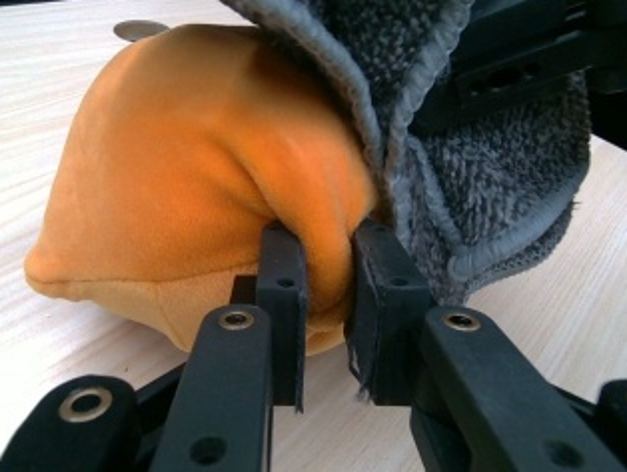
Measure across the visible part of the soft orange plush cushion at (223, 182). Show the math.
True size: about 7.9 cm
Endpoints: (170, 339), (270, 46)
Size in pixels = sqrt((270 - 170)^2 + (339 - 46)^2) = 310 px
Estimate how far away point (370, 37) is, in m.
0.092
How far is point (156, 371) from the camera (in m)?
0.165
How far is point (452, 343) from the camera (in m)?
0.066
